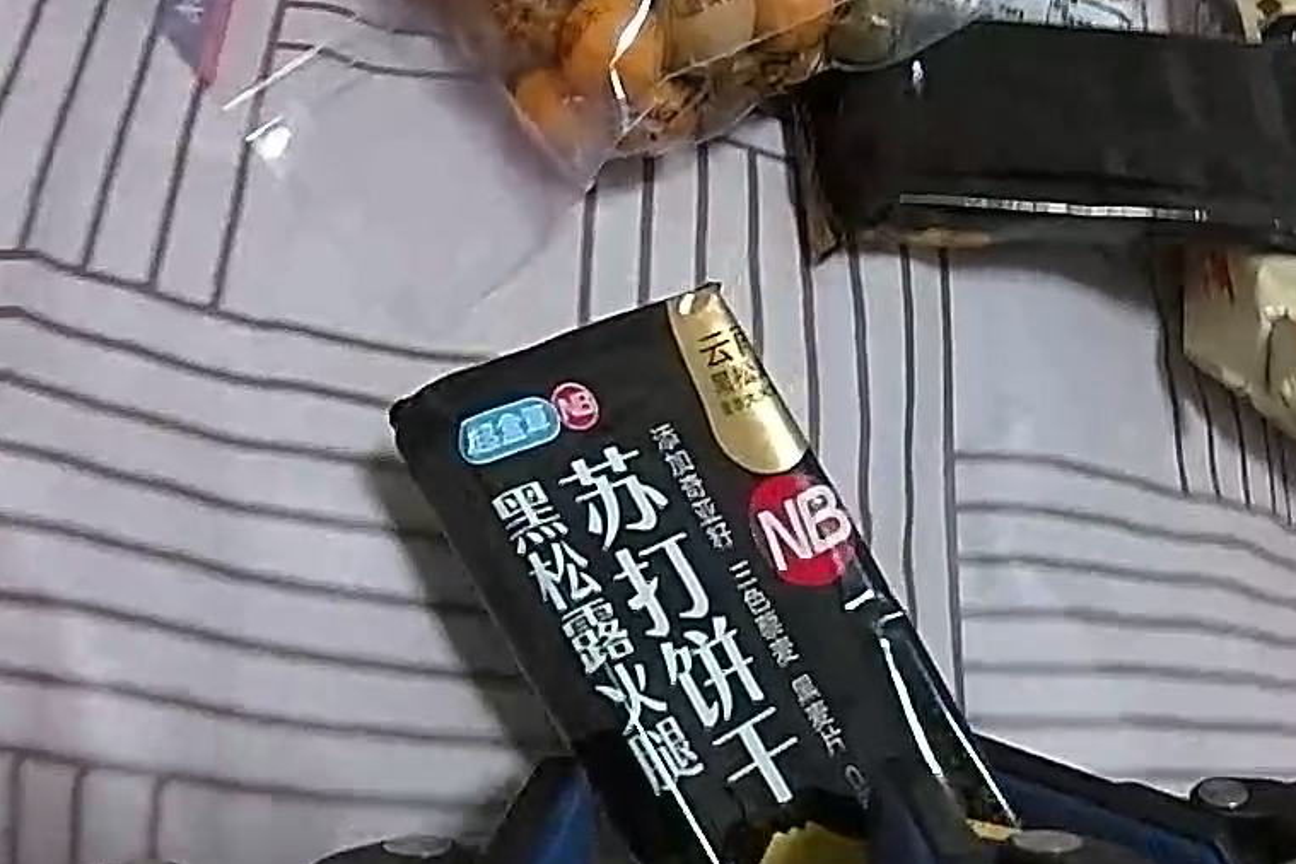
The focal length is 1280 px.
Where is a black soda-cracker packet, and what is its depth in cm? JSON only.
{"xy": [685, 589], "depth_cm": 16.0}
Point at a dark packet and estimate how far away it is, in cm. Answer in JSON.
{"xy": [1016, 127], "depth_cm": 23.5}
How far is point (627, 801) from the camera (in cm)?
15.2
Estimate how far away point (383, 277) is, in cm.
19.3
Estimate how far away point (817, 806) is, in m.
0.156
